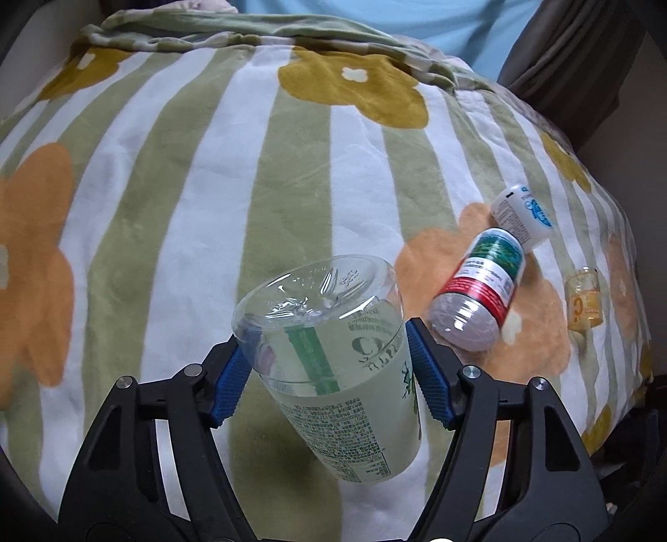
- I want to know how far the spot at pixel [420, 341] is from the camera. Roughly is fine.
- 10 centimeters
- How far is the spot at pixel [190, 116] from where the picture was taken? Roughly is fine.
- 22 centimeters
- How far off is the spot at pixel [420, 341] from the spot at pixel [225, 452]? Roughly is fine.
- 14 centimeters
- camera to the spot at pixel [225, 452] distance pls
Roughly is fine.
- 12 centimeters
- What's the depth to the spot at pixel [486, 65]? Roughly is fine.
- 71 centimeters
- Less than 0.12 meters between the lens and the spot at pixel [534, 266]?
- nope
